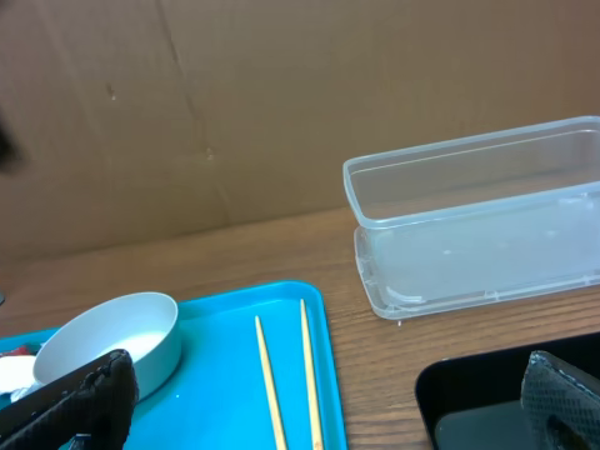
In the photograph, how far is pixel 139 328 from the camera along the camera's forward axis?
420 mm

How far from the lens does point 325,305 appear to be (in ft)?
1.381

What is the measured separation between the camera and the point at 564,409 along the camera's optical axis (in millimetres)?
76

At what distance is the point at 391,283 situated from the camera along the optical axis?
1.230 feet

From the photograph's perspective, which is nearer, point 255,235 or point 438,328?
point 438,328

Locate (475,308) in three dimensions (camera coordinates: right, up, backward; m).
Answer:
(0.163, -0.077, -0.366)

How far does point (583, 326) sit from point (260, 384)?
271 millimetres

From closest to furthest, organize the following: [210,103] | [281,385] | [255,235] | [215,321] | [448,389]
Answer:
[448,389] < [281,385] < [215,321] < [210,103] < [255,235]

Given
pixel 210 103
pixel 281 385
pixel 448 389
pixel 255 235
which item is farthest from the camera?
pixel 255 235

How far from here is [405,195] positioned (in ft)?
1.619

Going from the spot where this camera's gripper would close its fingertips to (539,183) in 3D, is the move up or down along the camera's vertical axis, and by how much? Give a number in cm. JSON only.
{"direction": "up", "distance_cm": 8.8}

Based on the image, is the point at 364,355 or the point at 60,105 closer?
the point at 364,355

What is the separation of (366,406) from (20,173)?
1.970 feet

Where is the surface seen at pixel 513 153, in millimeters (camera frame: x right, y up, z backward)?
(261, 88, -477)

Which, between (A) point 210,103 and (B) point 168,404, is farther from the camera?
(A) point 210,103

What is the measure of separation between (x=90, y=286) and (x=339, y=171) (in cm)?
38.2

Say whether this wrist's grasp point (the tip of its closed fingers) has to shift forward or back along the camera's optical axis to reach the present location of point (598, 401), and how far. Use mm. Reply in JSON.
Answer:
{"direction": "back", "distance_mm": 29}

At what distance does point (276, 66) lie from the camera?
0.544 m

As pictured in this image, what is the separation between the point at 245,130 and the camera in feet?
1.920

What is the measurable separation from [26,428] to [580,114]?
0.701 m

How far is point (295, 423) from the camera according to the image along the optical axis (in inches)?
11.62

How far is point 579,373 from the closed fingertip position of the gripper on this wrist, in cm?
5.2

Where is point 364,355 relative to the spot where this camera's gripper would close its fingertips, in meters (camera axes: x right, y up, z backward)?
(0.049, -0.078, -0.251)

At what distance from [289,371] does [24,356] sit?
0.248 m

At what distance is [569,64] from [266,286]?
0.508 meters

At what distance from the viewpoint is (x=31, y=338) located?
455 mm

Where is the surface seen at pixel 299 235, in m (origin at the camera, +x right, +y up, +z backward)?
(0.000, -0.015, -0.580)
